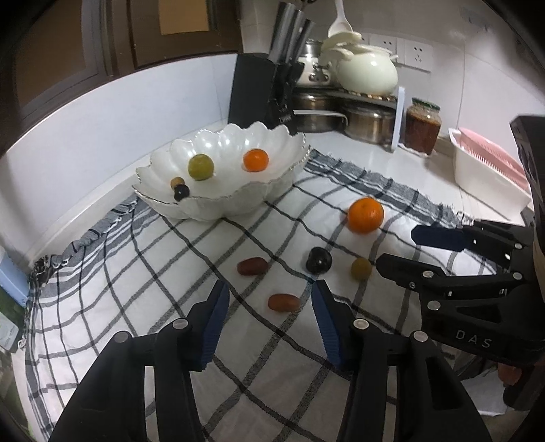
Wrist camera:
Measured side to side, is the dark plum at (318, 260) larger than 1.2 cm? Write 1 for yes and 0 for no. 1
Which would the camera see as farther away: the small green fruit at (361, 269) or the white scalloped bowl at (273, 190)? The white scalloped bowl.
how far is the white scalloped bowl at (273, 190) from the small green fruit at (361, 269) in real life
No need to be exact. 14 cm.
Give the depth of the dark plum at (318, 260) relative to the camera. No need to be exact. 20 cm.
